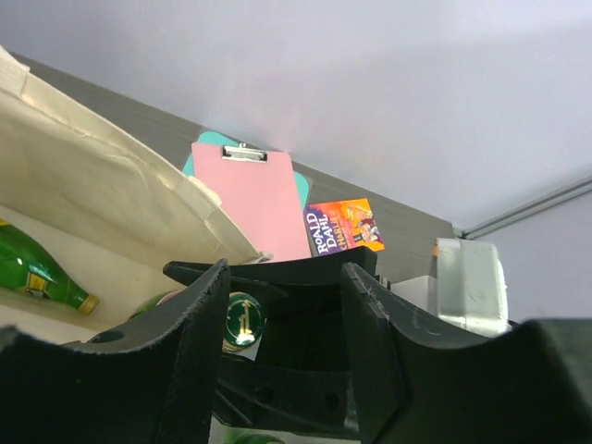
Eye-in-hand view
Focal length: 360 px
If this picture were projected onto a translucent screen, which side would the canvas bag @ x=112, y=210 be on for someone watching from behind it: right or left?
right
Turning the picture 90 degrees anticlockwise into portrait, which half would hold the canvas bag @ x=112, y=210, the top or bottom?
bottom
